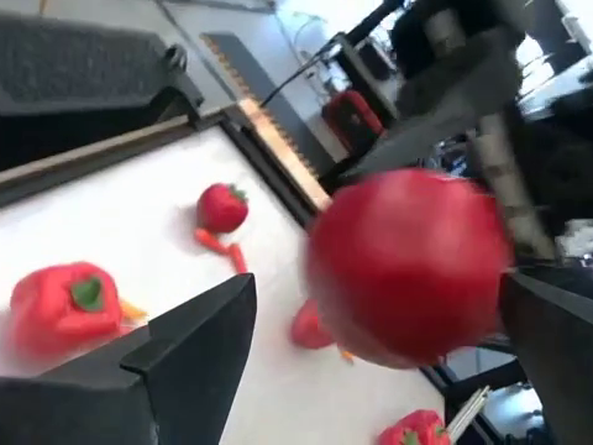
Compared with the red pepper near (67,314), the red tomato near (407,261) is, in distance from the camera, closer.
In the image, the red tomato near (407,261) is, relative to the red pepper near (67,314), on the right.
